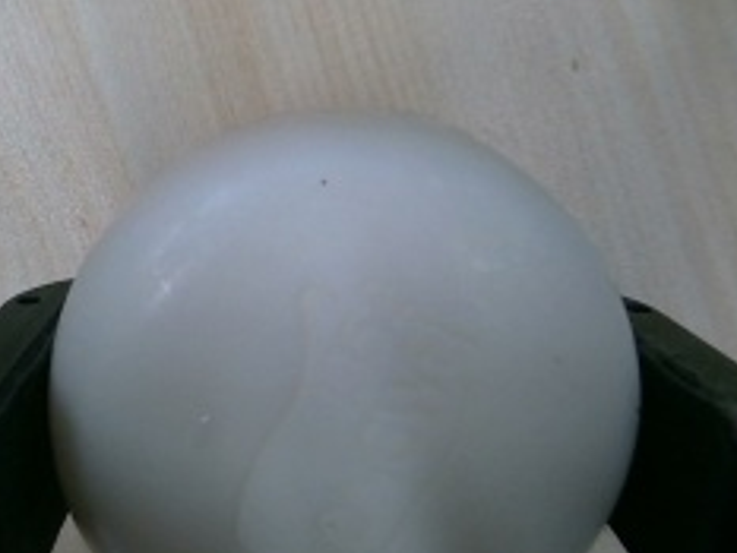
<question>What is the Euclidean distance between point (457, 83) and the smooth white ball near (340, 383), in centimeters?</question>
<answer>8.0</answer>
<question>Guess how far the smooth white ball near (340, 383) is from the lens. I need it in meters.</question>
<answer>0.066</answer>
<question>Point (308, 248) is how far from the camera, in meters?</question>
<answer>0.065</answer>
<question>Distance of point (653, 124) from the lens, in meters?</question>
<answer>0.135</answer>
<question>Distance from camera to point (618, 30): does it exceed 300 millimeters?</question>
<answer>no</answer>
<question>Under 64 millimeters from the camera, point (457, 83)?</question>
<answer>no</answer>
